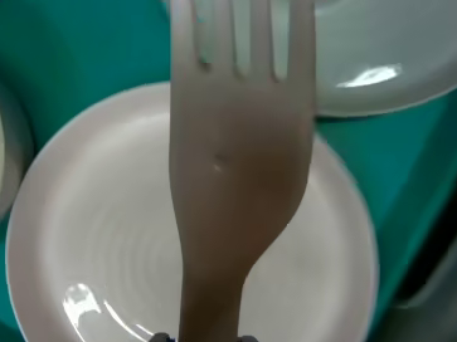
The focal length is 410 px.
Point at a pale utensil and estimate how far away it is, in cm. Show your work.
Position in the image: (241, 115)
Edges: (173, 198), (301, 198)
Apparent span = 301 - 173 = 128 px
Physical span ≈ 2.9 cm
Distance from the camera = focal length · physical span / apparent span = 410 · 2.9 / 128 = 9.3 cm
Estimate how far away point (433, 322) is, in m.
0.170
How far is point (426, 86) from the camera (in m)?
0.188
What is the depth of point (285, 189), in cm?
9.2
